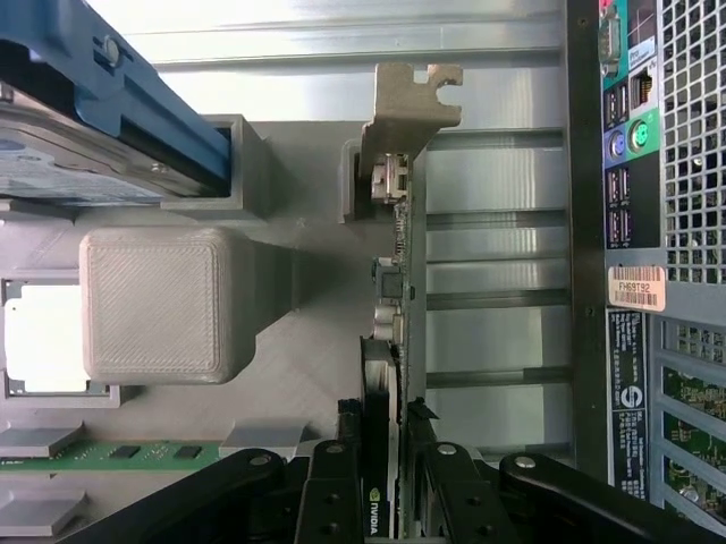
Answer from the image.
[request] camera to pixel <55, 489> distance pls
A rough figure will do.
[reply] 8 in
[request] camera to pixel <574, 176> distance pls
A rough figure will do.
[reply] 8 in
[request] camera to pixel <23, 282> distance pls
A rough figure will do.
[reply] 8 in
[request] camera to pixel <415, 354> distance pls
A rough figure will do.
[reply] 9 in
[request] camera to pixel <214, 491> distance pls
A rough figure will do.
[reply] 3 in
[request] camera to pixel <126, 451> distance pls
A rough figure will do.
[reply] 8 in
